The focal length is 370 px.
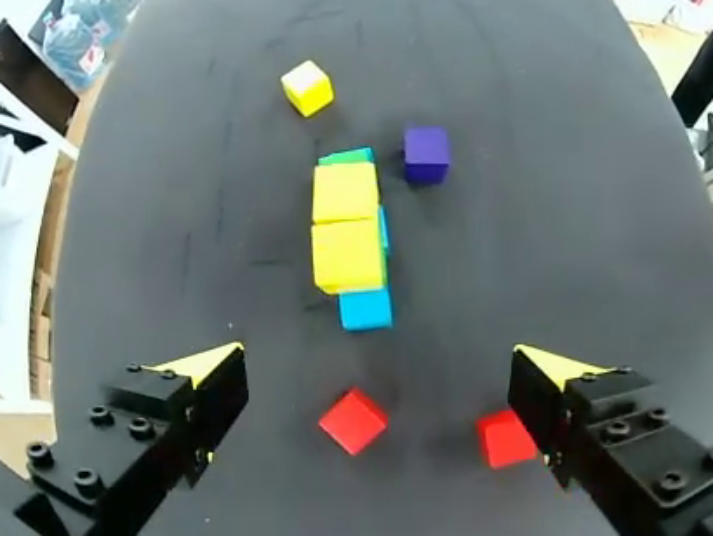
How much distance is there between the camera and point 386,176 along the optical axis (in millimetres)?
277

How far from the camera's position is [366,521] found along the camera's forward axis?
22.2cm

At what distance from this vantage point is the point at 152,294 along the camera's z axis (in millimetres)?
280

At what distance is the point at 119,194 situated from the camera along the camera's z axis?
30.8 cm

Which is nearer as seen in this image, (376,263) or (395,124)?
(376,263)

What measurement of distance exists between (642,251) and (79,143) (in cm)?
202.1

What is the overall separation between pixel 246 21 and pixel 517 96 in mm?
314

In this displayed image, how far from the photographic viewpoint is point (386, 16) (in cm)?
31.7

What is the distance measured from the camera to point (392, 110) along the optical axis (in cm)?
29.0

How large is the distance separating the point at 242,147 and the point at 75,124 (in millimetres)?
1838

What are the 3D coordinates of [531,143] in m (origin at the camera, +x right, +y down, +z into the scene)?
(0.146, -0.101, 0.268)

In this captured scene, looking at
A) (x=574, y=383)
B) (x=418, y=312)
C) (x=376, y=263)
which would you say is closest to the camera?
(x=574, y=383)

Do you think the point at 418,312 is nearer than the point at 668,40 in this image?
Yes

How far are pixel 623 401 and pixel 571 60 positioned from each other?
36.0cm

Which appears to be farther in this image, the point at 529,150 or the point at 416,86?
the point at 416,86

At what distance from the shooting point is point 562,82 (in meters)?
0.28

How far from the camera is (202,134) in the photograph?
31.0 cm

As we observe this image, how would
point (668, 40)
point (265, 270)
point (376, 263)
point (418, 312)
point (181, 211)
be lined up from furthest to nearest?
point (668, 40)
point (181, 211)
point (265, 270)
point (418, 312)
point (376, 263)

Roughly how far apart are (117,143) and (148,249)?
5.74 inches

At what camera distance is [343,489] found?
23.0 centimetres

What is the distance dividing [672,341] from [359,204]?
27.9cm

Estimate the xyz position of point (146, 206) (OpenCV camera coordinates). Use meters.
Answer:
(-0.197, -0.051, 0.300)

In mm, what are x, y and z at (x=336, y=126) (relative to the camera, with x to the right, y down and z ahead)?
(-18, -119, 293)
